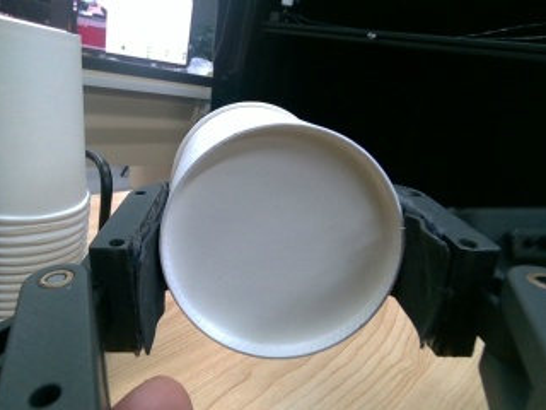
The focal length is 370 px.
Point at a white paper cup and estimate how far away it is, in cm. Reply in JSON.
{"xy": [282, 241], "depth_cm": 9.3}
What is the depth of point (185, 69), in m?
2.12
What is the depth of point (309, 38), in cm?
125.7
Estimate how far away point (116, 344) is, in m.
0.08
